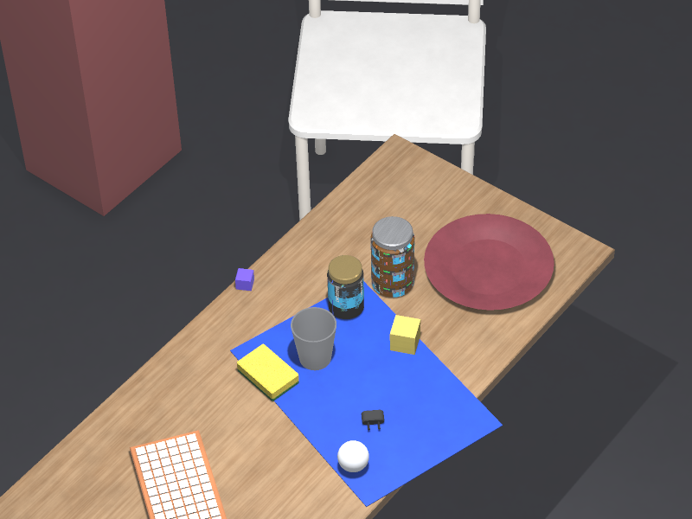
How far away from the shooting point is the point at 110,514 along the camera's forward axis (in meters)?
3.47

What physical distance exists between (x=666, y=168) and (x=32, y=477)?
2080 mm

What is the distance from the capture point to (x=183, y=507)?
345.3 cm

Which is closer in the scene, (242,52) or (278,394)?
(278,394)

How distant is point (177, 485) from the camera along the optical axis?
137.20 inches

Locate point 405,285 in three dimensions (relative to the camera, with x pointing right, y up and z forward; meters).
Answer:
(0.115, -0.049, 3.774)

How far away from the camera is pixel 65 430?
4427 millimetres

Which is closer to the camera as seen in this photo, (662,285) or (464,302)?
(464,302)

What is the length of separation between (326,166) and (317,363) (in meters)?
1.39

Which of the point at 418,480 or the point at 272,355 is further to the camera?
the point at 418,480

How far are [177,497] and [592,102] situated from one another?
2.08m

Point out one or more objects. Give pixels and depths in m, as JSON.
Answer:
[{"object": "ball", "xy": [353, 456], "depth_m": 3.476}, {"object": "jar", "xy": [392, 257], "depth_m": 3.704}]

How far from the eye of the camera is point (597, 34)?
529.8cm

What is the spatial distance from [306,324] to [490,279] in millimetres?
395

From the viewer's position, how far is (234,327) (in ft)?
12.31

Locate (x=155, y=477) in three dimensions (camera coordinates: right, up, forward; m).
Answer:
(-0.342, -0.390, 3.499)

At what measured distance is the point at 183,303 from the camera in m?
4.68

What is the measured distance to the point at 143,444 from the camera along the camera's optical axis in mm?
3552
